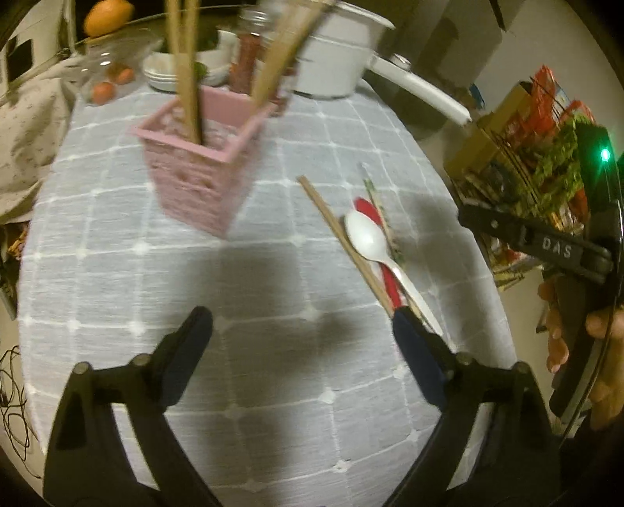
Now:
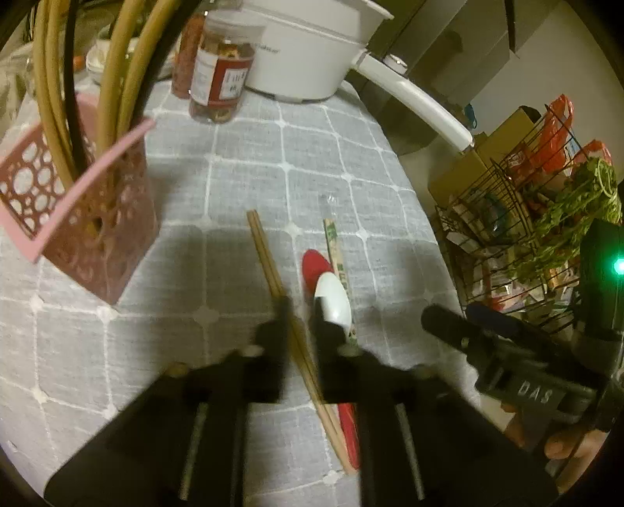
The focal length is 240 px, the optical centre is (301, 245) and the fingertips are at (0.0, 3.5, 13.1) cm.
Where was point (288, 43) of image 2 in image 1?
[318, 54]
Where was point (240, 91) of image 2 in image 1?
[289, 92]
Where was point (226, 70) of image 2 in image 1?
[281, 76]
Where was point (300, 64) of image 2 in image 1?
[329, 69]
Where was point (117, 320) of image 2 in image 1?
[228, 247]
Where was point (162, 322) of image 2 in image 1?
[266, 246]
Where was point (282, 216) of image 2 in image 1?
[337, 177]
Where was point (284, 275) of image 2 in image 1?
[345, 213]
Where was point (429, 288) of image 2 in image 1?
[450, 228]
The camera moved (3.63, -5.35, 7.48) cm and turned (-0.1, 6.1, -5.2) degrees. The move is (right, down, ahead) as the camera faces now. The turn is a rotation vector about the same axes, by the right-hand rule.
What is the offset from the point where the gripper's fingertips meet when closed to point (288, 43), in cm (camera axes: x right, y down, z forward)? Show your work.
In image 1: (318, 54)
Lens distortion: too large to triangulate
Depth ~ 19.3 cm
Right of the camera ~ -1.4 cm
Down from the camera ~ -21.9 cm
From the fingertips = (right, down, depth) - fingertips = (-1.4, -21.9, 19.3) - (0.0, 3.5, 13.1) = (-1.4, -25.4, 6.2) cm
Between the fingers? no
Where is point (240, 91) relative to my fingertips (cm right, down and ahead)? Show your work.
In image 1: (289, 92)
Lens distortion: too large to triangulate
Depth ~ 19.8 cm
Right of the camera ~ -6.1 cm
Down from the camera ~ -15.4 cm
From the fingertips = (right, down, depth) - fingertips = (-6.1, -15.4, 19.8) - (0.0, 3.5, 13.1) = (-6.1, -18.9, 6.7) cm
Between the fingers? no
